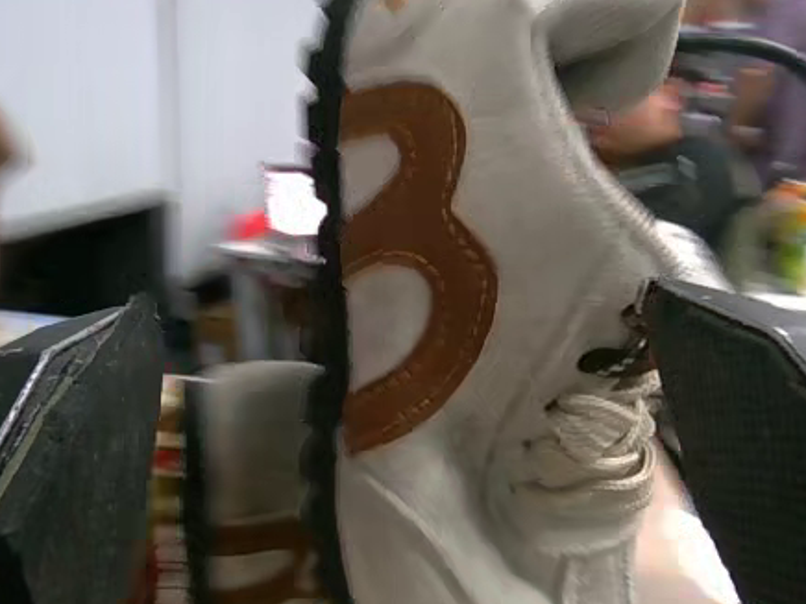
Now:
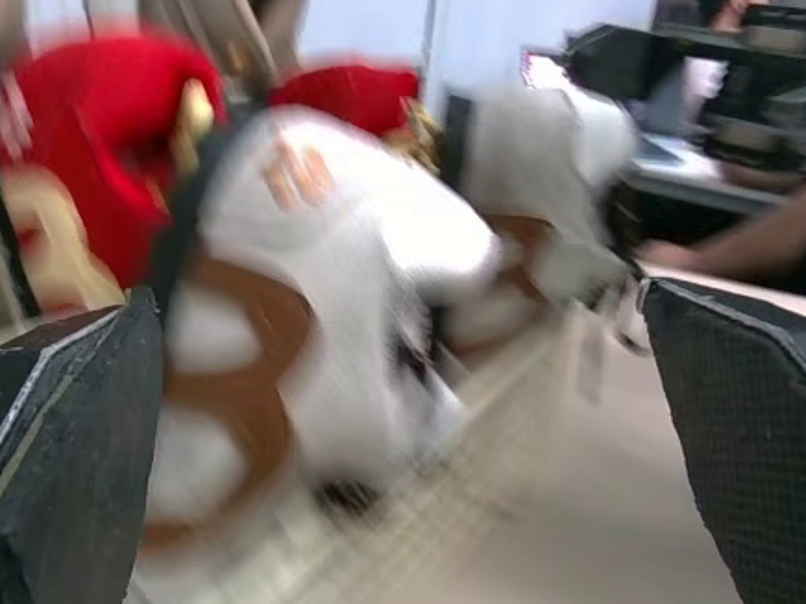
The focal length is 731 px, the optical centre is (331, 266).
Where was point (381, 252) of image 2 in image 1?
out of view
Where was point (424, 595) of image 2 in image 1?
out of view
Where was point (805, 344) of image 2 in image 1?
on the gripper
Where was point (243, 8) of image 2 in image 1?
out of view
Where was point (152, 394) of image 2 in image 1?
on the gripper
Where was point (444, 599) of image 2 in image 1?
out of view
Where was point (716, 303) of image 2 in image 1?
on the gripper
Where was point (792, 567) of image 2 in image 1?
on the gripper
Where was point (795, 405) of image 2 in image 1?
on the gripper
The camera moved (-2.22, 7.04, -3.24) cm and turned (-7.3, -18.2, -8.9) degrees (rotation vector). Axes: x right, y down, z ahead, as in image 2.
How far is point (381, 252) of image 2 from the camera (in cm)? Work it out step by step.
In image 1: out of view, so can't triangulate
Estimated depth ≈ 13.8 cm
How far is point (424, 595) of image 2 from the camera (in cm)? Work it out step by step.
In image 1: out of view, so can't triangulate
Estimated depth ≈ 28.1 cm
